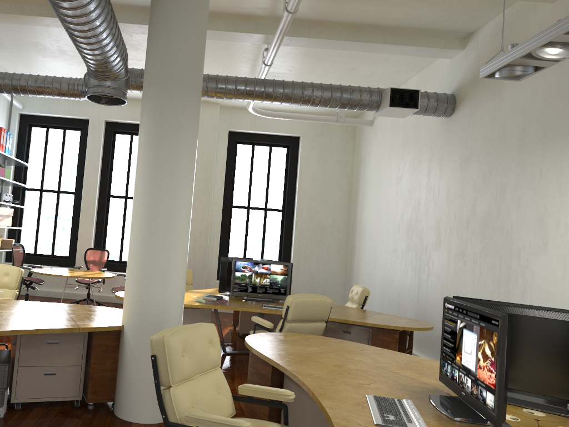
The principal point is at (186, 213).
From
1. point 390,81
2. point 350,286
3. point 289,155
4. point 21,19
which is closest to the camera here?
point 21,19

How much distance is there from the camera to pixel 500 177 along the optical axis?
5496 mm

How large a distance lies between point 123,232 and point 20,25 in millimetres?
5003

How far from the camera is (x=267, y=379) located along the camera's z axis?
371 cm

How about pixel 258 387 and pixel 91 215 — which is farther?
pixel 91 215

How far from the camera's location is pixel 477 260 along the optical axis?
5819 millimetres

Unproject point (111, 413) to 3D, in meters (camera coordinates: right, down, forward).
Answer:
(-0.62, 1.67, 4.12)

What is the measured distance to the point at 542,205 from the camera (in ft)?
15.8

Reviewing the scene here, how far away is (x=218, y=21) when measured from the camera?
6560 millimetres

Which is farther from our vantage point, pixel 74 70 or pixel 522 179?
pixel 74 70

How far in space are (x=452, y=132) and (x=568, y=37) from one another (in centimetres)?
394

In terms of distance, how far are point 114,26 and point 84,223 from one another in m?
6.30

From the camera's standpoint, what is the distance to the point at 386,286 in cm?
838

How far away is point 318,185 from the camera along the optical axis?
1069cm

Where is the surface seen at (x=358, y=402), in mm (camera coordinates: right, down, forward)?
(889, 974, 2537)

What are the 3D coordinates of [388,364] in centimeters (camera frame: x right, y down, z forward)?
(144, 107, 349)

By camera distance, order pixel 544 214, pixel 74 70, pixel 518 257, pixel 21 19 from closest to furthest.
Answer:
1. pixel 544 214
2. pixel 518 257
3. pixel 21 19
4. pixel 74 70

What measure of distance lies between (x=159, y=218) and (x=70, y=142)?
13446 mm

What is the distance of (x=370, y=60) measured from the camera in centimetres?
752

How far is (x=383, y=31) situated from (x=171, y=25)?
3.70 m

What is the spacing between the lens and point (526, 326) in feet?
9.16

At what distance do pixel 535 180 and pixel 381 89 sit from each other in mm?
2367
